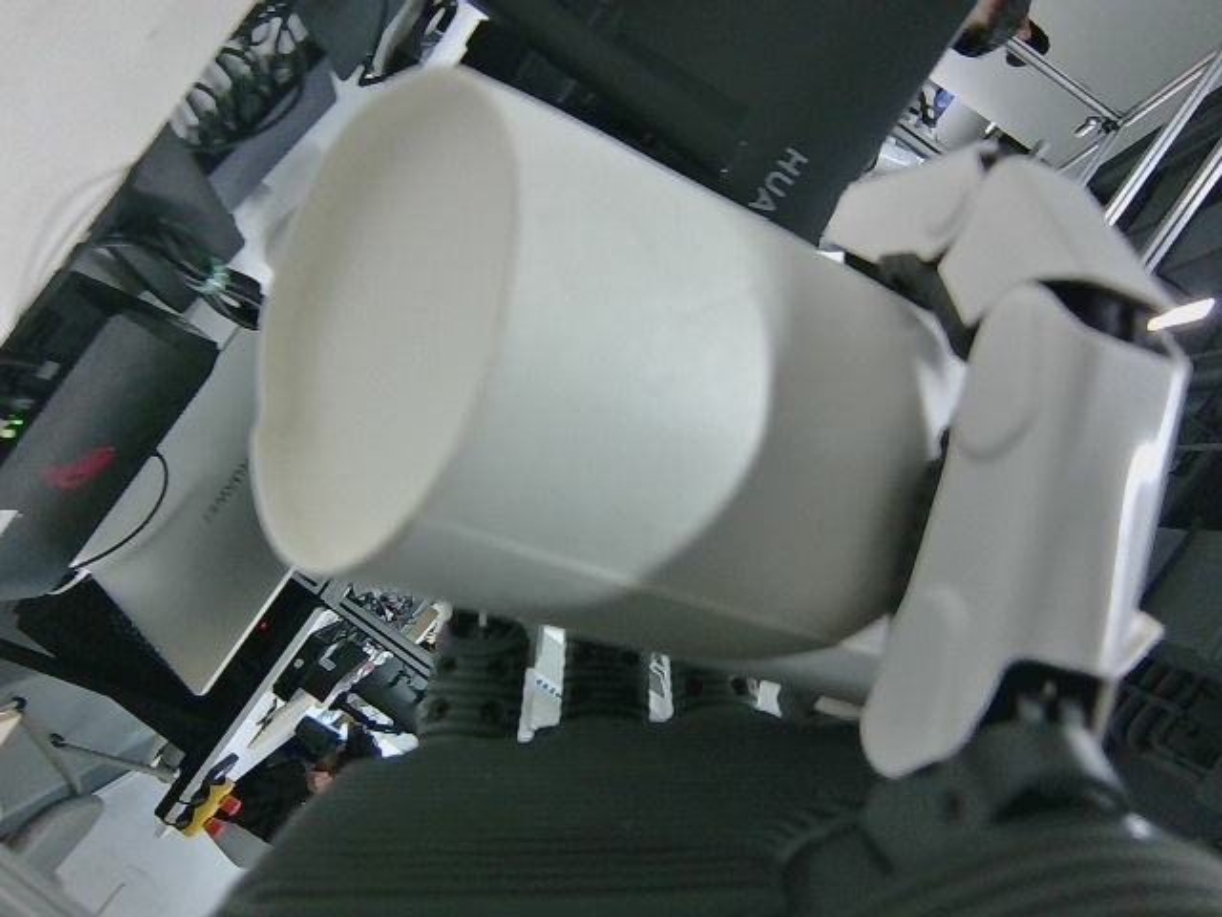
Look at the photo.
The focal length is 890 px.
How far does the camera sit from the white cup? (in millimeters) 89 mm
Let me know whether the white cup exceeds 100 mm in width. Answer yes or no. No
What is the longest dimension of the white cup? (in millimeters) 82 mm
